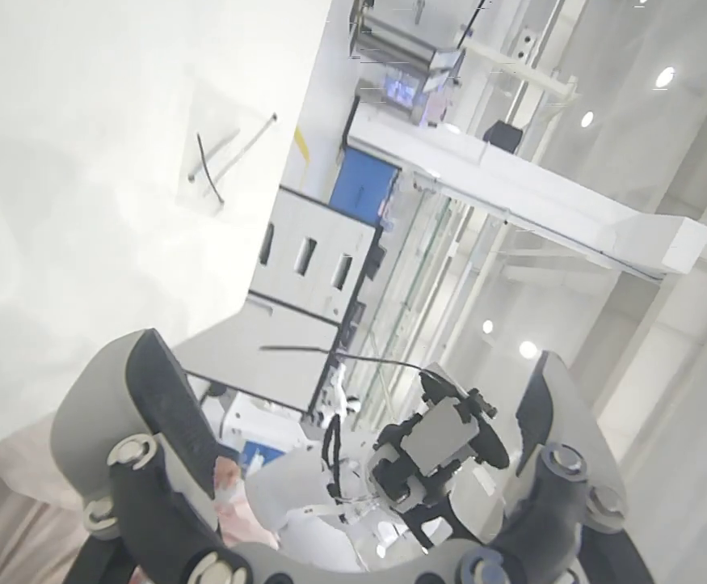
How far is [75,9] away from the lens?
0.176 meters

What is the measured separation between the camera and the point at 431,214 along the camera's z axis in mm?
5242

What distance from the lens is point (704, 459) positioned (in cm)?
280.7

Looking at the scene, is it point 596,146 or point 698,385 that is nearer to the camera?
point 698,385

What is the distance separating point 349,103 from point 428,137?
32.85 inches

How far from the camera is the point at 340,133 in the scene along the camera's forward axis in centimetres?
371.8

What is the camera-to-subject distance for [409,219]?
17.368 feet

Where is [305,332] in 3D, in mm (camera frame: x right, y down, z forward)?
(-152, 133, 1140)

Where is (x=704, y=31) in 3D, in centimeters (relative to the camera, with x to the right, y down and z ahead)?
(324.2, -240.0, 351.7)

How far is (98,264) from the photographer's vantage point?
24.6 cm

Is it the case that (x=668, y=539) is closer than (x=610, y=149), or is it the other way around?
(x=668, y=539)

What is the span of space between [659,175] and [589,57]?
77.26 inches

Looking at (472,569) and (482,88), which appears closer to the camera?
(472,569)

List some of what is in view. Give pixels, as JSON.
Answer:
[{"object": "clear bag", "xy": [224, 158]}, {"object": "zip tie", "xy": [286, 348]}]

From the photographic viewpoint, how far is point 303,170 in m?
2.858

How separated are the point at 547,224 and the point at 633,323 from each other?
4.222 ft

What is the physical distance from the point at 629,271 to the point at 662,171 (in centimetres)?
98.7

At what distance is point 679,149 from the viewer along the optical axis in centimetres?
346.3
